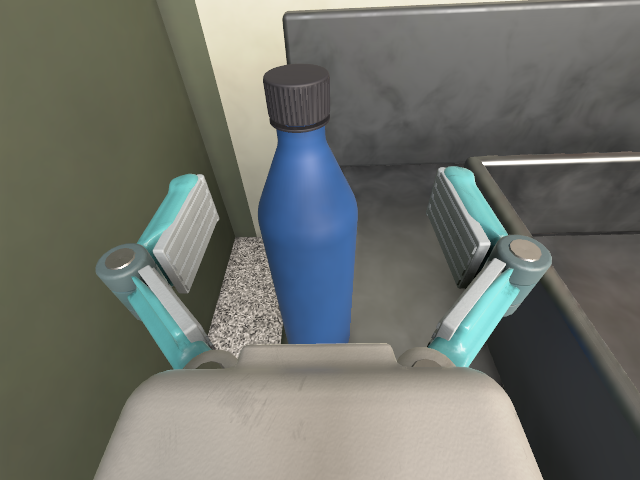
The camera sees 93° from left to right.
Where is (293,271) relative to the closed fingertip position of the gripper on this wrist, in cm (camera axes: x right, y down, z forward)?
(-1.9, 4.3, 8.0)

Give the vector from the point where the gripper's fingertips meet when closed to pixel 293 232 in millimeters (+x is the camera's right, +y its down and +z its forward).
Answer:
(-17, 16, 55)

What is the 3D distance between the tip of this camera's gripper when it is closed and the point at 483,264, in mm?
70

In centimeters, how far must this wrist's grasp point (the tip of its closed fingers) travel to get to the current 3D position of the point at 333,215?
5.6

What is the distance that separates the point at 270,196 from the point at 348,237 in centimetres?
5.9

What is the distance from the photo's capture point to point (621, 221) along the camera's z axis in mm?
430

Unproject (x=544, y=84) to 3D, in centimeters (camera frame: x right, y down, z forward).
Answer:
(35.9, -24.8, 48.6)

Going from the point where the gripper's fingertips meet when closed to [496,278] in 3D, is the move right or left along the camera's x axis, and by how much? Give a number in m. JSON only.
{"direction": "right", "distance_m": 0.049}

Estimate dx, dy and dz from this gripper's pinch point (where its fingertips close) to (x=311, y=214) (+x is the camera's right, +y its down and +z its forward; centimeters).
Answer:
(-0.5, 0.5, 5.0)

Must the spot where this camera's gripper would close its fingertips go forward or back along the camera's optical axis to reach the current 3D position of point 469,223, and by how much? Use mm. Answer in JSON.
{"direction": "back", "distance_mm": 34}

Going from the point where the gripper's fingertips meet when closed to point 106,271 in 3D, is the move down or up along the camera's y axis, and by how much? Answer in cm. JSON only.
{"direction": "down", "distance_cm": 3.0}

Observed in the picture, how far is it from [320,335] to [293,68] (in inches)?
8.46

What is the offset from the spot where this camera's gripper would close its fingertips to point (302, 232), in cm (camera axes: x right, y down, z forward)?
(-1.1, 1.6, 5.4)

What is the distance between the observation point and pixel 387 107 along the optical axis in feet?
1.684

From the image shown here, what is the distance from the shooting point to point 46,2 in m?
0.570

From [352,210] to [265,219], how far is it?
5.8cm

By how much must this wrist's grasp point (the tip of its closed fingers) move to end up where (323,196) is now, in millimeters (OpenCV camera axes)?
(2, -5, 48)

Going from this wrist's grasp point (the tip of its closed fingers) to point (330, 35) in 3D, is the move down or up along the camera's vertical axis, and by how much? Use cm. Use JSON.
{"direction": "up", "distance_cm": 27.5}

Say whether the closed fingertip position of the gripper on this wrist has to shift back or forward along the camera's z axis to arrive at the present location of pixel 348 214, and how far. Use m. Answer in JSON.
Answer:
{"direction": "forward", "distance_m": 0.064}

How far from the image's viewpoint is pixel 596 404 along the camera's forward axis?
0.196 meters
